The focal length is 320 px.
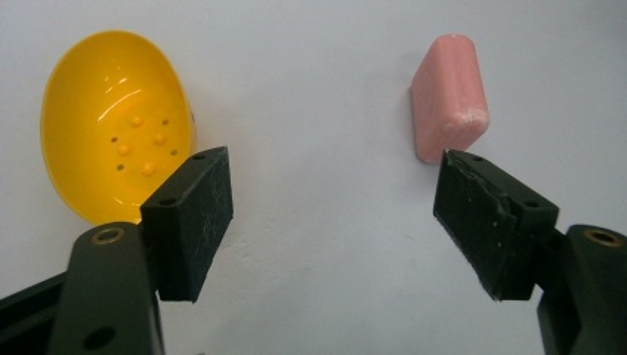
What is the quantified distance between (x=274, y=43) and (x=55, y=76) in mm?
158

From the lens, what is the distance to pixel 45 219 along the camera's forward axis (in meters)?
0.197

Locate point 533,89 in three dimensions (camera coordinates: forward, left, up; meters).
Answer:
(0.274, -0.189, 0.076)

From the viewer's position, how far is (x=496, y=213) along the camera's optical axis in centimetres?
7.9

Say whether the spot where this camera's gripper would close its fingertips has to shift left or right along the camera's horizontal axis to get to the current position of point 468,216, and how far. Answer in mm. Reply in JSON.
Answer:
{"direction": "right", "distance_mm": 39}

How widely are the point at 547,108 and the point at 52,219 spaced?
374 millimetres

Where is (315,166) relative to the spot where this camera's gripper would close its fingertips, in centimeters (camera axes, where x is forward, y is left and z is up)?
(11.9, 0.3, 0.3)

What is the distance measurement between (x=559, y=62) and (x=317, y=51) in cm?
22.2

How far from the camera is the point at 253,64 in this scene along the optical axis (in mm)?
262

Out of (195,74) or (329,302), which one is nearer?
(329,302)

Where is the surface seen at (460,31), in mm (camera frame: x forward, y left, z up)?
(297, -137, 136)

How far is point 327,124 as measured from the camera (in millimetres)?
242

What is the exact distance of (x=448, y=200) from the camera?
10.2cm

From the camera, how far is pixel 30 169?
0.209 m

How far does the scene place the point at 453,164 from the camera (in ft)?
0.322

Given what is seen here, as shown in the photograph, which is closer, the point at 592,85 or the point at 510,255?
the point at 510,255

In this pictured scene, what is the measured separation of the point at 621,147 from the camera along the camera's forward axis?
0.840 ft

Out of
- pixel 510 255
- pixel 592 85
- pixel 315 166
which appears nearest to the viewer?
pixel 510 255

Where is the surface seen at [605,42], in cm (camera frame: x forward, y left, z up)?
(30.7, -28.1, 13.1)

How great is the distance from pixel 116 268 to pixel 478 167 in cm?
9.3

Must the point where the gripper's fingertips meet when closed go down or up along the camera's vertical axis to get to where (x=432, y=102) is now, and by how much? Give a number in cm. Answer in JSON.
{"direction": "up", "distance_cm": 4.5}

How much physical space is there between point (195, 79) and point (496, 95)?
0.246 metres

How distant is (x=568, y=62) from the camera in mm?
291

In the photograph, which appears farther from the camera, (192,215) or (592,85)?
(592,85)

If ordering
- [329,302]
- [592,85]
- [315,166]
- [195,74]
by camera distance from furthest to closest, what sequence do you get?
[592,85] > [195,74] > [315,166] > [329,302]

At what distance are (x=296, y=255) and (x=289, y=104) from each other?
0.378 ft

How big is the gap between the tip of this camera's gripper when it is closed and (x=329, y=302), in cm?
11.3
